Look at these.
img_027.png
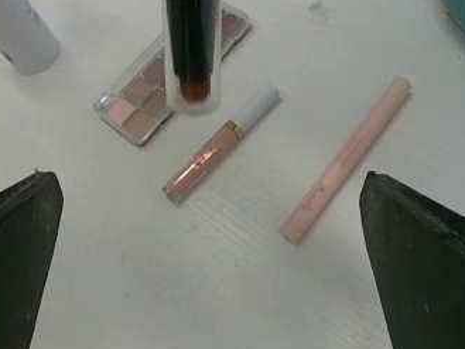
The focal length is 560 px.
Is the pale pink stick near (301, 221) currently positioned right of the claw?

Yes.

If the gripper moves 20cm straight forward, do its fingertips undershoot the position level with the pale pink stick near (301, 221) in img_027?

No.

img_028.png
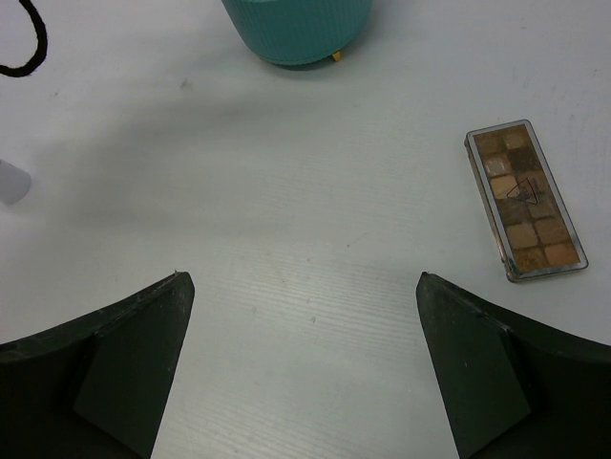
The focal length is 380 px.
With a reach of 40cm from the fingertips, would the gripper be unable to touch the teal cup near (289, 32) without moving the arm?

No.

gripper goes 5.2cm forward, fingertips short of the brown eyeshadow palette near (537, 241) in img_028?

Yes.

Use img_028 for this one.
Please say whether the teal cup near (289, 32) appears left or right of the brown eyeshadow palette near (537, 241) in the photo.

Left.

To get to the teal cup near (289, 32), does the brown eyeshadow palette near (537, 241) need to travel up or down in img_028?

Up.

